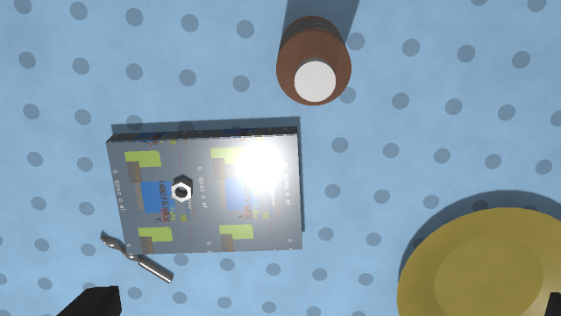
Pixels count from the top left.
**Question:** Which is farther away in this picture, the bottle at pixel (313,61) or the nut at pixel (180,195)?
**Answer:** the nut

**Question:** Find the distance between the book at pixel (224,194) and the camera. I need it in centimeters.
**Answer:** 53.8 cm

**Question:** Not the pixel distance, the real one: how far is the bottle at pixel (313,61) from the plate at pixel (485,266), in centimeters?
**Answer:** 34.4 cm

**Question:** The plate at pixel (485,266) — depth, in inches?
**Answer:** 23.0 in

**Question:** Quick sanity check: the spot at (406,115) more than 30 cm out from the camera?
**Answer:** yes

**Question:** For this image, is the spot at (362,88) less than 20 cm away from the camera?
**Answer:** no

